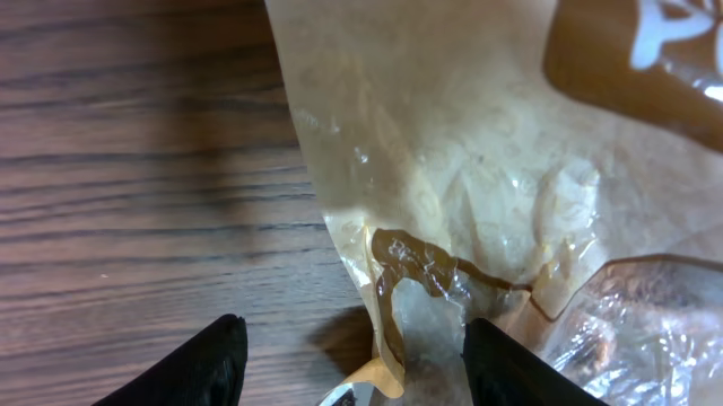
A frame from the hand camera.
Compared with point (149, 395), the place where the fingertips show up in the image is higher.
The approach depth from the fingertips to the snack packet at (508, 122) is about 1.6 centimetres.
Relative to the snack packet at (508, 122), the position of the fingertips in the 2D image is lower.
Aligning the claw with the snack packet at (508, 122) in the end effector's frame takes 3.6 centimetres to the right and 5.2 centimetres up.
